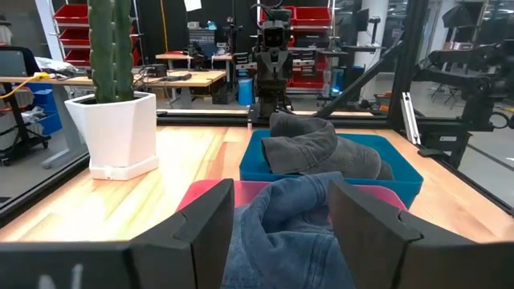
Q1. How much lateral travel brings the tool tip in line with the blue box at (405, 191)?
A: right: 7.1 inches
B: left: 7.1 inches
A1. A

Q2. Find the gripper displacement, left-right and up-down in the camera view, that aligns it with the blue denim hat at (284, 256).
A: right: 0.4 inches; down: 3.7 inches
B: right: 0.4 inches; up: 3.7 inches
A2. A

Q3. Give the along-axis distance from the fingertip plane to the blue denim hat at (284, 256).
A: 5.1 inches
B: 2.5 inches
A3. B

Q4. how far is the blue box at (405, 191) in front of gripper along the direction its pointing
A: 7.9 inches
B: 34.4 inches
C: 21.1 inches
D: 12.9 inches
A4. A

